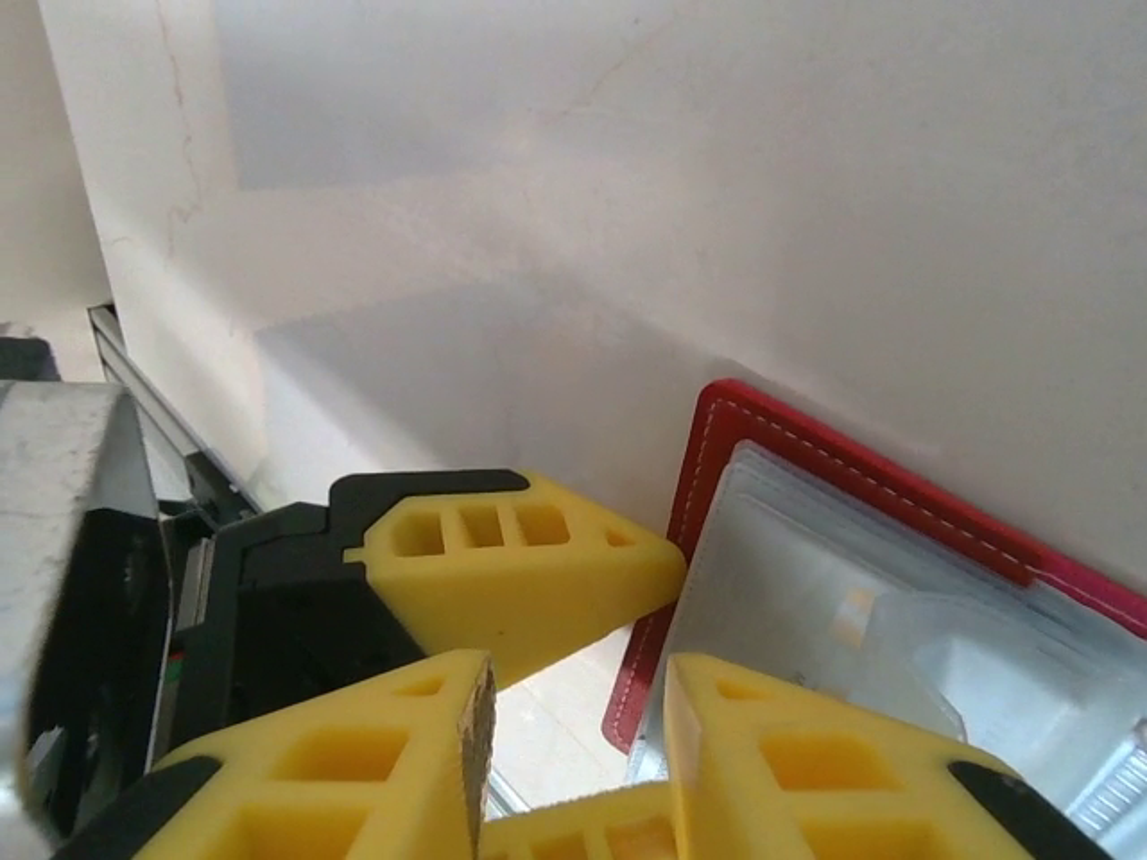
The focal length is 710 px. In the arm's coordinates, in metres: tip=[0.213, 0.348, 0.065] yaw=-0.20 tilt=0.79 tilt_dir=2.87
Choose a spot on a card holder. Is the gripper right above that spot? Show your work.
Card holder: at (717, 466)
Going straight down, the gripper lands at: (761, 552)
Error right in the picture ≈ -0.015 m
Error up in the picture ≈ 0.009 m
Picture right, in the arm's axes = (cos(yaw), sin(yaw)) = (cos(-0.20), sin(-0.20)) = (0.980, -0.199)
Picture up, in the arm's axes = (-sin(yaw), cos(yaw)) = (0.199, 0.980)
Move = error right · picture right + error up · picture up = -0.015 · (0.980, -0.199) + 0.009 · (0.199, 0.980) = (-0.013, 0.012) m
Goal = tip + move = (0.213, 0.348) + (-0.013, 0.012) = (0.200, 0.360) m
Length of the move = √((-0.013)² + 0.012²) = 0.018 m
Lined up (within 0.02 m)? 0.018 < 0.02, so yes
